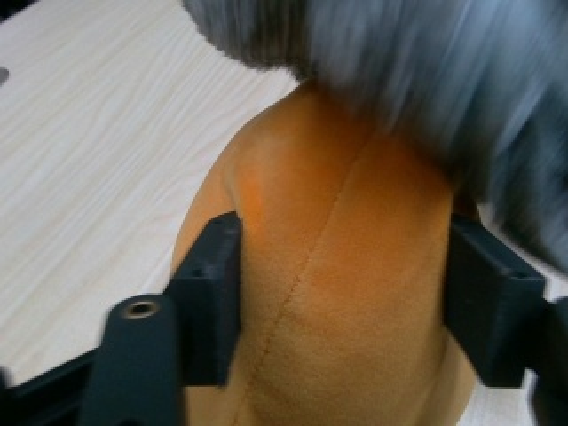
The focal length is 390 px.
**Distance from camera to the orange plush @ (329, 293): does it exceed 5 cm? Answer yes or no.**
Yes

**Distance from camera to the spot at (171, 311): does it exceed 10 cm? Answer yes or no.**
No

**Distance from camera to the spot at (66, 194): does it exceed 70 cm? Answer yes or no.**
No

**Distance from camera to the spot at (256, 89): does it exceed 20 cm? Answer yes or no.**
Yes

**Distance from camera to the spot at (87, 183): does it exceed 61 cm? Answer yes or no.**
No

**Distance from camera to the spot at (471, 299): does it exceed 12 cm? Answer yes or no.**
No

